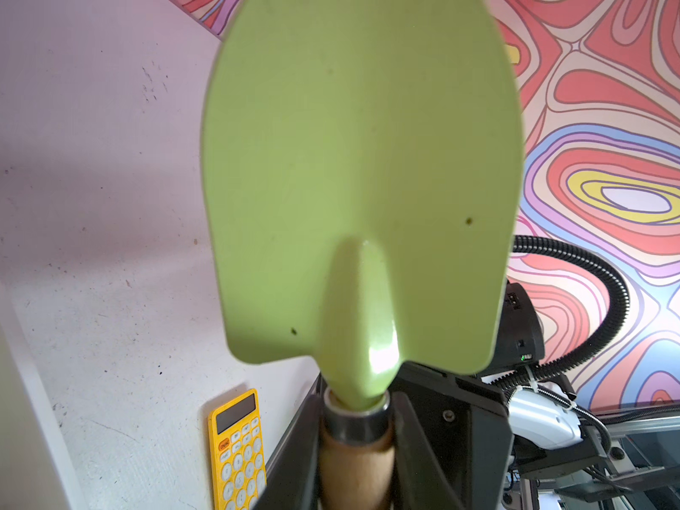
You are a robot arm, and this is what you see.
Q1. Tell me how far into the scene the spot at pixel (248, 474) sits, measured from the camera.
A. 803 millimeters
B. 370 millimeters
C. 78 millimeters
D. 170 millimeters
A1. B

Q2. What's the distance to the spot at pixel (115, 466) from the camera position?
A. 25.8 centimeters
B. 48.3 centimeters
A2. A

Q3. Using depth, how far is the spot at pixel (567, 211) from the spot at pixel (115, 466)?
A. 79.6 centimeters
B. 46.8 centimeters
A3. A

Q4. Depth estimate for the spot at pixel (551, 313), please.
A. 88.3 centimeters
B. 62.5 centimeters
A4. B

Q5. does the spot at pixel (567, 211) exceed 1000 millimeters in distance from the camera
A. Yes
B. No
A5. B

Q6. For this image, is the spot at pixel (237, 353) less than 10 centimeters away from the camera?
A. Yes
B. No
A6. A

